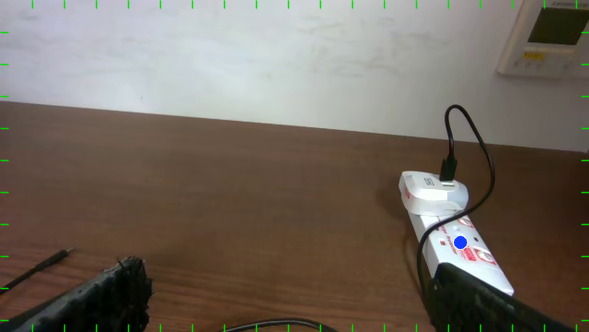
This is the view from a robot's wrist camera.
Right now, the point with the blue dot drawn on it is 29.0 cm from the gripper tips.
